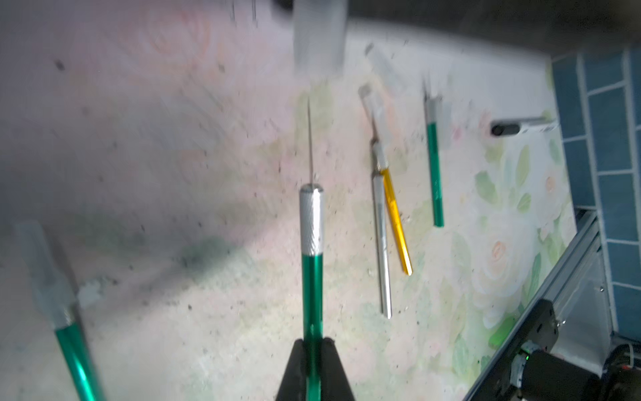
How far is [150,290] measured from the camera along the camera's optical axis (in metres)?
0.12

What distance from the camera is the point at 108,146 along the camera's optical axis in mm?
112

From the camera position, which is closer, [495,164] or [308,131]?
[308,131]

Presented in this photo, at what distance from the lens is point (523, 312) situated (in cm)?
30.6

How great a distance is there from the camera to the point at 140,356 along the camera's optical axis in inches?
4.82

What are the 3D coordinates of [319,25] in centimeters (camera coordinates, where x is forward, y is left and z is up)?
(15.8, -0.4, 12.4)

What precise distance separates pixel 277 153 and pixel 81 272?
117mm

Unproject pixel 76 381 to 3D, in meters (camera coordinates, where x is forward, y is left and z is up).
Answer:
(0.109, 0.116, -0.077)

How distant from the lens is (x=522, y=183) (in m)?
0.29

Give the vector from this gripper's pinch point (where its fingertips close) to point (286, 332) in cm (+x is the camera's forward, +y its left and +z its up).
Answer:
(6.4, 2.0, -2.9)

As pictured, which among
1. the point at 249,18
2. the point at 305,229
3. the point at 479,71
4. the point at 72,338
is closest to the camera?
the point at 305,229

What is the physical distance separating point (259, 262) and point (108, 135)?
0.10 meters

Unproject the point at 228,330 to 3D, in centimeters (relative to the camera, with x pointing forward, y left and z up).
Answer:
(14.2, 5.4, -6.9)

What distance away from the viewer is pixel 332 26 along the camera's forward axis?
6.38 inches

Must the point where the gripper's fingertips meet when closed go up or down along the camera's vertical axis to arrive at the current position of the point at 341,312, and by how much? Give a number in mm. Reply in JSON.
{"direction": "down", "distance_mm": 23}

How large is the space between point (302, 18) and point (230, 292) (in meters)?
0.18

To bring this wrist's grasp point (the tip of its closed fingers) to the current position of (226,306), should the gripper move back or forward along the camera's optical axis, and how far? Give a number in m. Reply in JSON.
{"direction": "forward", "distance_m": 0.046}

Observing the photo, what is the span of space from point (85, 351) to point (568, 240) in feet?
1.89

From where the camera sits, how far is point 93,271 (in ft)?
0.37

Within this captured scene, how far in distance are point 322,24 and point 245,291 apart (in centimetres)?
17.9

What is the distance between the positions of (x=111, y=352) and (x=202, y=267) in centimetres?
5.7

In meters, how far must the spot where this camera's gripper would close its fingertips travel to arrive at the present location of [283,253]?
0.07

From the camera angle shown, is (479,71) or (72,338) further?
(479,71)

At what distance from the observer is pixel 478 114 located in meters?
0.24

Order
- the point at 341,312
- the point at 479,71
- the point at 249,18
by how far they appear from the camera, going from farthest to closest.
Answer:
1. the point at 479,71
2. the point at 341,312
3. the point at 249,18

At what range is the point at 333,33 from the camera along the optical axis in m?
0.16

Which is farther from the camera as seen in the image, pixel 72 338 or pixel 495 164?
pixel 495 164
